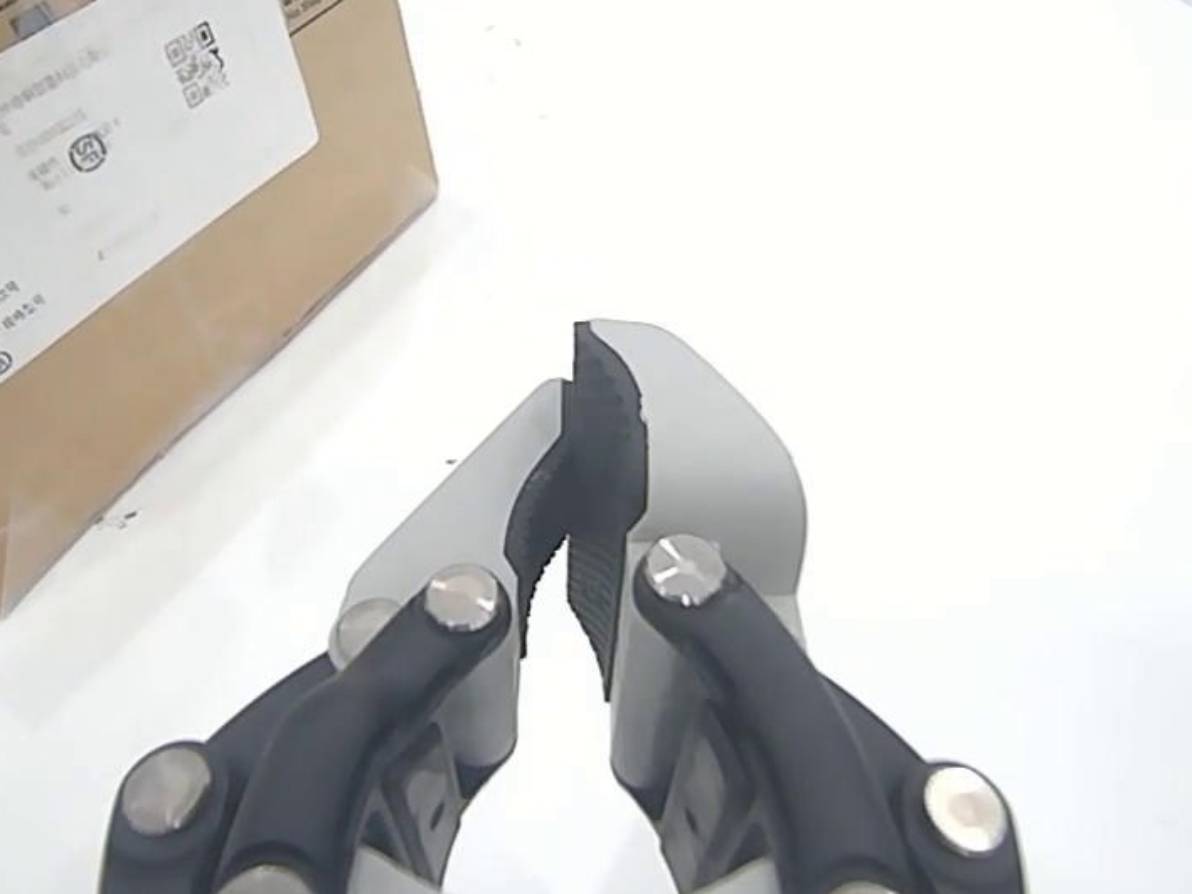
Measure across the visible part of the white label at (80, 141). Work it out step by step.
True size ≈ 7.2 cm
Opposite edges: (20, 42), (155, 265)
Size in the image = √((155 - 20)² + (265 - 42)²) = 261 px
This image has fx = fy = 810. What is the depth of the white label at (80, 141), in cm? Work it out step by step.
Depth = focal length × true size / size in the image = 810 × 7.2 / 261 = 22.3 cm
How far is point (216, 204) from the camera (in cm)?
25.8
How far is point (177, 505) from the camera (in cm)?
28.1
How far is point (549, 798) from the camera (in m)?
0.229
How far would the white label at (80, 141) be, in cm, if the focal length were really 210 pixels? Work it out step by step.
Depth = focal length × true size / size in the image = 210 × 7.2 / 261 = 5.8 cm
